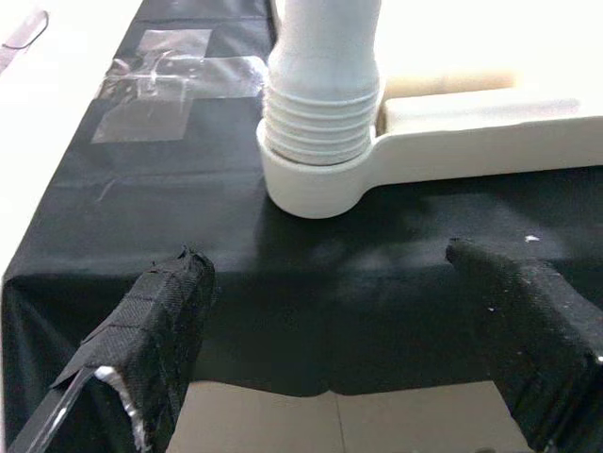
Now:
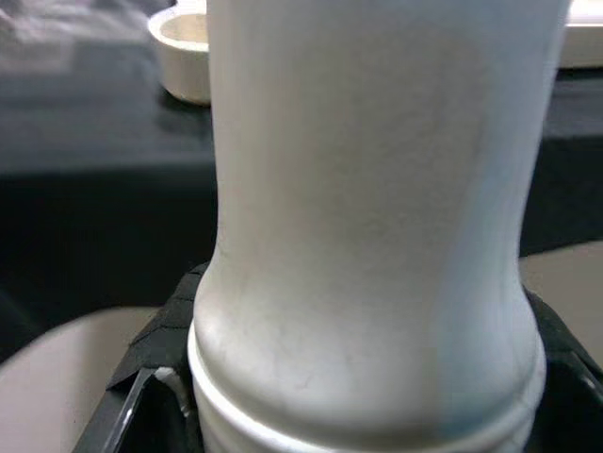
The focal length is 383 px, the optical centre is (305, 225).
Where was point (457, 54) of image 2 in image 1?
out of view
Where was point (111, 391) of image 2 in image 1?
on the gripper
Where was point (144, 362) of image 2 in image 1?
on the gripper
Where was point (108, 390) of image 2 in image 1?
on the gripper
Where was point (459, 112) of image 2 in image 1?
out of view
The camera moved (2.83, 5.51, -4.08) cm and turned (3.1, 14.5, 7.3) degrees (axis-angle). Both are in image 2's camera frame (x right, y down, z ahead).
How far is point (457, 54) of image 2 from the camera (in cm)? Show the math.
Match in image 1: out of view, so can't triangulate
Depth by eye ≈ 5.4 cm
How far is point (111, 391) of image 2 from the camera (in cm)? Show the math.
Match in image 1: it moves with the camera, so can't triangulate
Depth by eye ≈ 6.0 cm
